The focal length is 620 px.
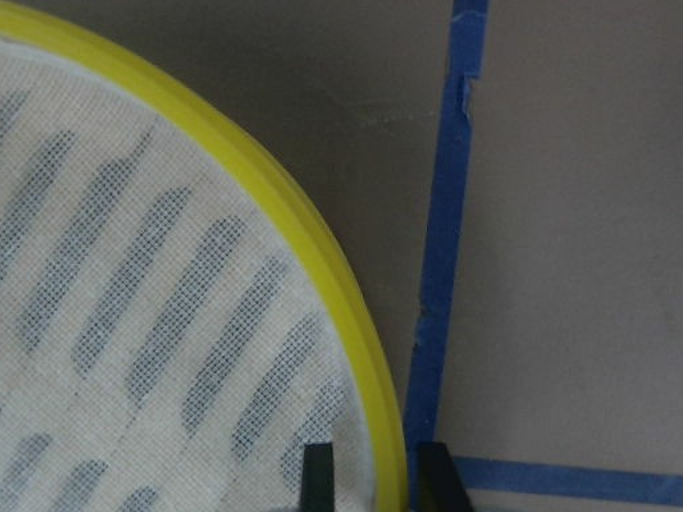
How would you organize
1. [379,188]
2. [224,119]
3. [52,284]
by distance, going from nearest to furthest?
[224,119]
[52,284]
[379,188]

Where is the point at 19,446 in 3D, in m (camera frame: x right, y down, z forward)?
(-0.085, 0.050, 0.161)

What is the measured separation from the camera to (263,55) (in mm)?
174

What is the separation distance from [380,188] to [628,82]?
0.253 feet

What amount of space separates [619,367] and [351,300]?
3.89 inches

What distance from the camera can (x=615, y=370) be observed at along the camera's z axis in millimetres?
187

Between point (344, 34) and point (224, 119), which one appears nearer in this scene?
point (224, 119)

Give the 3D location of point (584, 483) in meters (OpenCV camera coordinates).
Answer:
(0.075, 0.070, 0.191)

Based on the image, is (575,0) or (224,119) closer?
(224,119)

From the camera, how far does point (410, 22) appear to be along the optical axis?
0.571ft

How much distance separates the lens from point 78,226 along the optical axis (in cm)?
15.5

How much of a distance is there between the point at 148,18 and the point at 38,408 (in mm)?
111

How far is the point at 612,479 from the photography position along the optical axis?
191 mm

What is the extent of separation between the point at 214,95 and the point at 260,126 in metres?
0.016

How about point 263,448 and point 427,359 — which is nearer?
point 263,448

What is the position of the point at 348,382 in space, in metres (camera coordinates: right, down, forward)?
(0.002, 0.031, 0.152)

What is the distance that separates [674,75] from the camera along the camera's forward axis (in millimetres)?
177

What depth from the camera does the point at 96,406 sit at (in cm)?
16.0

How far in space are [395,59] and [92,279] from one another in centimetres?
10.2

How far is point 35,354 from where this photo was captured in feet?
0.521

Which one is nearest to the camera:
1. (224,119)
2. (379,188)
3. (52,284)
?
(224,119)

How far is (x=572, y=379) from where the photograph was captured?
0.614 feet

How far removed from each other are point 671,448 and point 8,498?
0.192 metres
